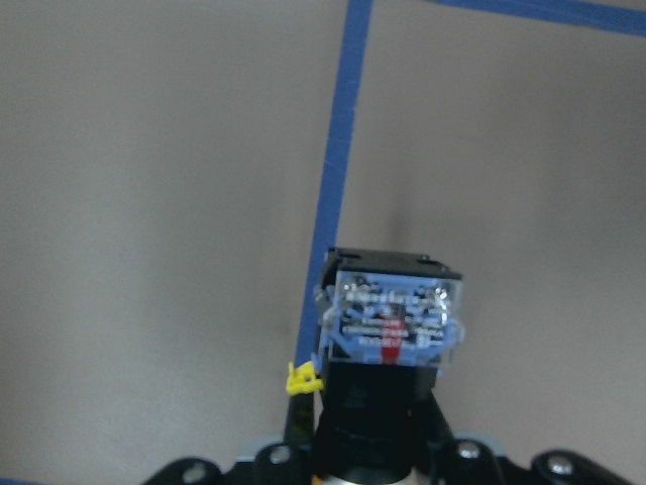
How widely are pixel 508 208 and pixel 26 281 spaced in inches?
7.88

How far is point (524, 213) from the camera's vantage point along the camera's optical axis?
0.616 feet

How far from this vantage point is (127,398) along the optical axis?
7.81 inches

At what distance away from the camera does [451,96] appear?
0.184m

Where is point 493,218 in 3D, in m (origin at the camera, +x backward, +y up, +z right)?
(-0.188, 0.010, 0.068)

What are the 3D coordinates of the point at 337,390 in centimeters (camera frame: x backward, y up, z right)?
(-12.4, -3.9, 0.4)

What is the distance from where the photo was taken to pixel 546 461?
0.346 ft

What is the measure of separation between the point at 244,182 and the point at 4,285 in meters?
0.110

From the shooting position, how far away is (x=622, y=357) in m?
0.192

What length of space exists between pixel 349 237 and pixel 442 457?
0.095 metres

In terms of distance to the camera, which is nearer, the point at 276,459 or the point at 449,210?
the point at 276,459

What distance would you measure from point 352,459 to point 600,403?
0.129 m

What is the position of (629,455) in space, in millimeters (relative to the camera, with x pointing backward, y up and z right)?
(-196, -89, 128)

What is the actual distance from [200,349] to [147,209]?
6.1cm

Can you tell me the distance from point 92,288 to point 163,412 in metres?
0.060

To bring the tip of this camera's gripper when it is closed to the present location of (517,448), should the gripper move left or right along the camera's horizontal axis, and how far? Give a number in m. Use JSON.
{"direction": "right", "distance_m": 0.069}

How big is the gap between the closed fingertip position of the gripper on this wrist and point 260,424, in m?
0.057

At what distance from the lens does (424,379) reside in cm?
12.5

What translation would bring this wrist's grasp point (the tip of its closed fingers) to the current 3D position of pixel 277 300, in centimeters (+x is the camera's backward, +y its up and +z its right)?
(-3.3, 3.5, -3.2)

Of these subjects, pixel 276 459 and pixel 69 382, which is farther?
pixel 69 382

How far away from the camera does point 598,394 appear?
0.636 ft

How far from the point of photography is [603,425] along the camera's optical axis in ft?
0.639

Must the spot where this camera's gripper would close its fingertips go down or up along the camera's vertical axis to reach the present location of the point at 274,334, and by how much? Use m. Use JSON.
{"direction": "up", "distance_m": 0.020}

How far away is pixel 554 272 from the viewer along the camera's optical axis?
0.622 feet
